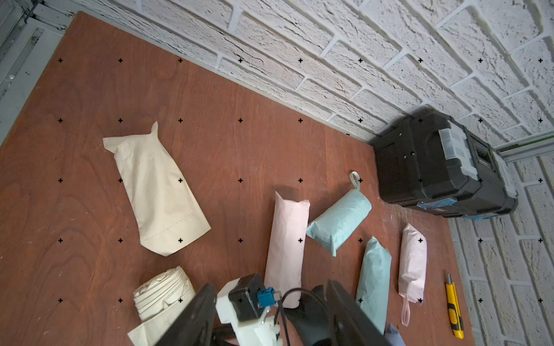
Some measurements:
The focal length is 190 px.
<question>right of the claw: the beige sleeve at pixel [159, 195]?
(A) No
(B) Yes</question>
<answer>A</answer>
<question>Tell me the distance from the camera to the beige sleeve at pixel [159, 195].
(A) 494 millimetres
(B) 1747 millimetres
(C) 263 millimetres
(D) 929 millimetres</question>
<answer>C</answer>
